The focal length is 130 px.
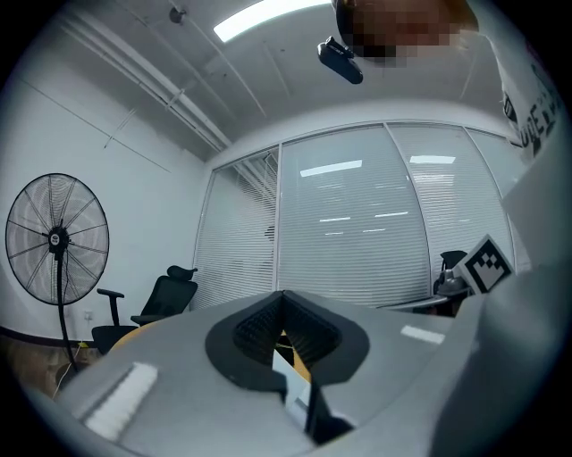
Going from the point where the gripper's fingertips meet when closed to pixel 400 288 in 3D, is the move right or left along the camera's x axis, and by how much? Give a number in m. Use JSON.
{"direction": "right", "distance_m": 0.746}

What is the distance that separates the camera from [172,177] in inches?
55.14

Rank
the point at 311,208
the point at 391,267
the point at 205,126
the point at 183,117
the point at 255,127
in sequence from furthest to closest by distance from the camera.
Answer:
the point at 255,127 → the point at 205,126 → the point at 183,117 → the point at 311,208 → the point at 391,267

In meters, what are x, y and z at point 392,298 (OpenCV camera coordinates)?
(0.700, 0.462, 0.650)

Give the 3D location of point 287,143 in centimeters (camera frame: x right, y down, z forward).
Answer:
(5.5, -92.2, 135.4)

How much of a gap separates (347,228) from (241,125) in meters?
2.245

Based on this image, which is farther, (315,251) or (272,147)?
(272,147)

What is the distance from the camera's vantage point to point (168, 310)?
81.3 centimetres

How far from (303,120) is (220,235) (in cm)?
165.9

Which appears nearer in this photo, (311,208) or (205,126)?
(311,208)

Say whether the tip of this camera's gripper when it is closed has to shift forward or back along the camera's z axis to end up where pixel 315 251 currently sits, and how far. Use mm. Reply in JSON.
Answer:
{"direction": "forward", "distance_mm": 830}

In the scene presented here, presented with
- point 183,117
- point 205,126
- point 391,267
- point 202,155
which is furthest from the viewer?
point 202,155

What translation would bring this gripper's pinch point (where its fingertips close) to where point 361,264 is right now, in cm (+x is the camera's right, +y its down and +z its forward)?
(51.3, 20.2, 68.5)

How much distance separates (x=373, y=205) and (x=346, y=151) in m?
0.571

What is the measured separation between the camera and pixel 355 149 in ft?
3.376

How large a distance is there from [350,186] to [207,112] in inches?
95.80

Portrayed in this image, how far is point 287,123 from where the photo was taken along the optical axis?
145.1 centimetres

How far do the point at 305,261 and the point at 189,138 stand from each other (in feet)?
7.896

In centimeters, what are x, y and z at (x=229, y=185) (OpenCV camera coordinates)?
(-65.1, -50.2, 154.9)

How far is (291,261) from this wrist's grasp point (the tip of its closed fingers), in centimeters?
90.7

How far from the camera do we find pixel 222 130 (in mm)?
2038

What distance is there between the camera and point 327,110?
1280 mm

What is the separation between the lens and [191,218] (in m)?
1.570

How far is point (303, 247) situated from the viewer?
98.3cm

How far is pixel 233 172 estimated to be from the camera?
1.592 metres

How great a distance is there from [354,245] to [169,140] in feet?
8.183

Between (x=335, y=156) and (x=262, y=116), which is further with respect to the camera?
(x=262, y=116)
